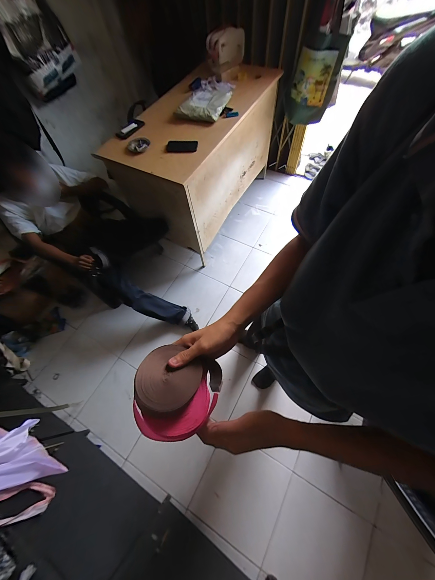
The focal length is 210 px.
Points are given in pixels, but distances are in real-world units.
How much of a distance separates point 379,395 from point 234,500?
1249mm

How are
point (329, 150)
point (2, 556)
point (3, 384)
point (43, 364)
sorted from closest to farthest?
point (2, 556) < point (3, 384) < point (43, 364) < point (329, 150)

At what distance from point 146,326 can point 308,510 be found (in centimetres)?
133.3

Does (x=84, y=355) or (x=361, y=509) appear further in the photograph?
(x=84, y=355)

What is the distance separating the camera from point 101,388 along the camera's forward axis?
126.0 centimetres

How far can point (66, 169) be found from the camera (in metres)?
1.198

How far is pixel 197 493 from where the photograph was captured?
1.031 m

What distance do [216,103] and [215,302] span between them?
1135mm

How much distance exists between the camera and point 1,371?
1.182 meters

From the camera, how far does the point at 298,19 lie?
3.971 feet

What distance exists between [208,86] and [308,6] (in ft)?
2.177

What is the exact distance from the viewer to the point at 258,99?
48.87 inches

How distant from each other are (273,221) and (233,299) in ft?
2.616

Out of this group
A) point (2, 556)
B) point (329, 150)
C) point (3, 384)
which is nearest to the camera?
point (2, 556)

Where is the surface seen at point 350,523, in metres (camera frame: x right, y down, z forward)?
(0.639, 1.118, 0.953)

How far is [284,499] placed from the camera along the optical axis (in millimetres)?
1033

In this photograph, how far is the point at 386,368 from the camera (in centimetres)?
20.6

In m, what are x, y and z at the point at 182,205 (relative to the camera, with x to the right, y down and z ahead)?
(-0.179, -0.444, 1.104)

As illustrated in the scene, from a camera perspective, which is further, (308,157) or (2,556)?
(308,157)

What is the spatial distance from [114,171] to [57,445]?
133.3 centimetres

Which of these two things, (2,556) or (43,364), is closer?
(2,556)

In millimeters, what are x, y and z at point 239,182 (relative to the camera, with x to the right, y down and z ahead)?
(170, -794, 1547)

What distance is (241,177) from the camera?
1.533 metres
